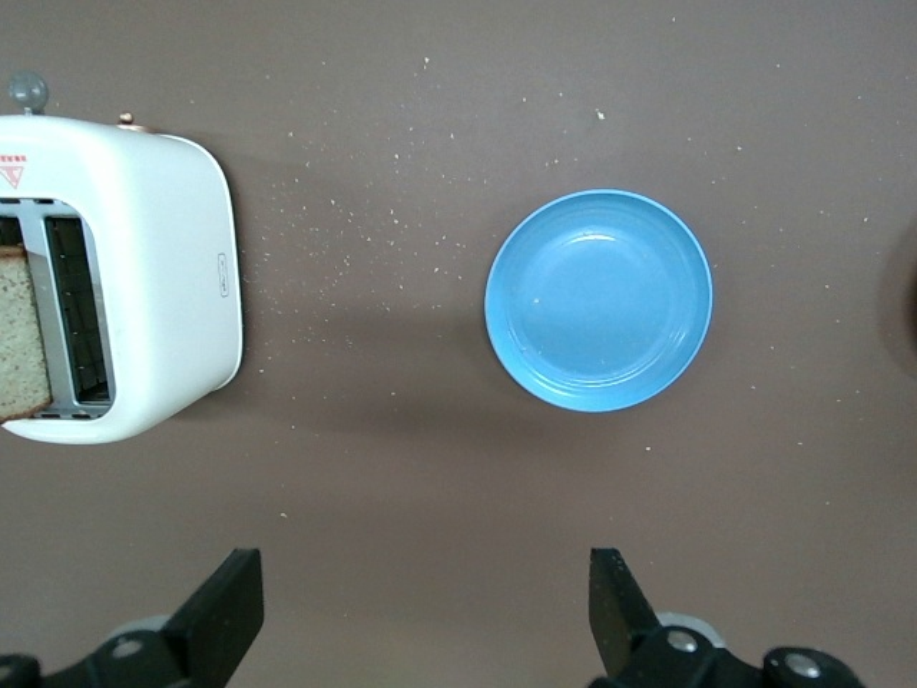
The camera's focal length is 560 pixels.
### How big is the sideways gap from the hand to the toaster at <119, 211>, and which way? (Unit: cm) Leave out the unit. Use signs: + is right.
-21.0

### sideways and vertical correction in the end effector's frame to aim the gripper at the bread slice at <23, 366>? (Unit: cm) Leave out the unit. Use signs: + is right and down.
(-28.0, -3.4)

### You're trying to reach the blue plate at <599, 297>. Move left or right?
right

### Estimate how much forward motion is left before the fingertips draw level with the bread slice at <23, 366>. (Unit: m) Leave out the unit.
0.202

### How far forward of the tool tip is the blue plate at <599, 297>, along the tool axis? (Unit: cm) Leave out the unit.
34.8

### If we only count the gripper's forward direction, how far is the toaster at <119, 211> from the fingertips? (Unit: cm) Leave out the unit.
20.1

